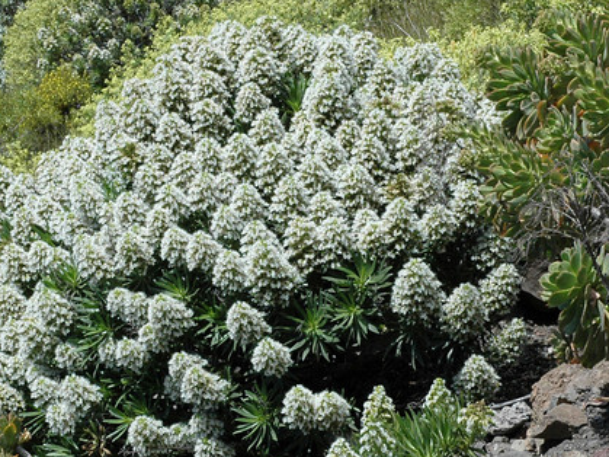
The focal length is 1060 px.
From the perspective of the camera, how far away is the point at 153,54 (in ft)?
31.7

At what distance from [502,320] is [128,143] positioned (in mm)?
2201

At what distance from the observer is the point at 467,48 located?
696 centimetres

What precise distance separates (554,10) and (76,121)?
5.33m

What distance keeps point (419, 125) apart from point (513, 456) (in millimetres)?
1806

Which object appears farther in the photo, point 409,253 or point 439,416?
point 409,253

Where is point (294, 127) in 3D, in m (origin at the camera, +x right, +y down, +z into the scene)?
(-0.06, -0.55, 5.74)

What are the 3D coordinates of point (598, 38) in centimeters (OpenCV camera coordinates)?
(122, -79, 448)

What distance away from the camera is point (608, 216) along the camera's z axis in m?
4.57

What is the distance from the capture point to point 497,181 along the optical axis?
466 cm

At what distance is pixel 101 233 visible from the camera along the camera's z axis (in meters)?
5.42

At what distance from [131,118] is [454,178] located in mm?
1836

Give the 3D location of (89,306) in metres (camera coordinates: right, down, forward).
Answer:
(-1.10, 0.40, 5.38)

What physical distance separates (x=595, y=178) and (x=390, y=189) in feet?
4.46

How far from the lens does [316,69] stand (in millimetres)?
5900

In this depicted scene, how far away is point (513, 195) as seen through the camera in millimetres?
4451

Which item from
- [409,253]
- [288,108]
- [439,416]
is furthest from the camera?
[288,108]

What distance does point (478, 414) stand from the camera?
14.8 ft

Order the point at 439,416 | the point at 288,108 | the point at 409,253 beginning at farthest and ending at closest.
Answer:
the point at 288,108 → the point at 409,253 → the point at 439,416

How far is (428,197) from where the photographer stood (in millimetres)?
5246

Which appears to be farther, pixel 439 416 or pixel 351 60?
pixel 351 60

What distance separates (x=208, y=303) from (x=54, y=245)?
1191 millimetres
